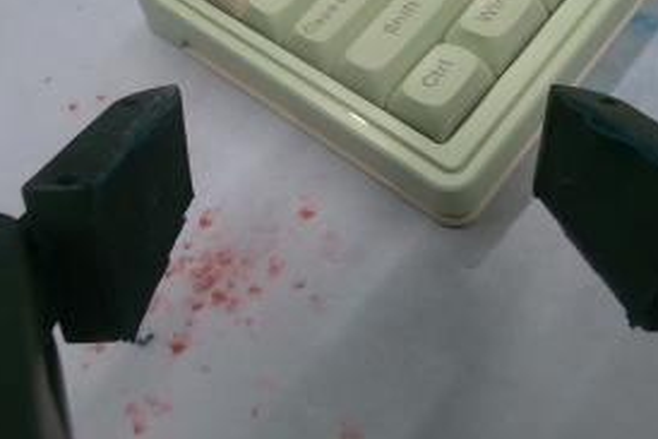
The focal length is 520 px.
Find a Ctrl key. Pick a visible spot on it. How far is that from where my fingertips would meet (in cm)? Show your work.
Where the fingertips would meet: at (359, 131), depth ≈ 10.8 cm
Ctrl key: at (447, 85), depth ≈ 12.3 cm
Ahead = object depth - fingertip depth = 12.3 - 10.8 = 1.5 cm
Right of the fingertips ≈ 2.2 cm
Down from the fingertips ≈ -1.2 cm
Straight-line distance = √(ahead² + right² + down²) = √(1.5² + 2.2² + (-1.2)²) = 2.9 cm
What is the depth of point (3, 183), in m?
0.19
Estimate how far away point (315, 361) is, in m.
0.13
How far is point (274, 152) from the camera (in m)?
0.16
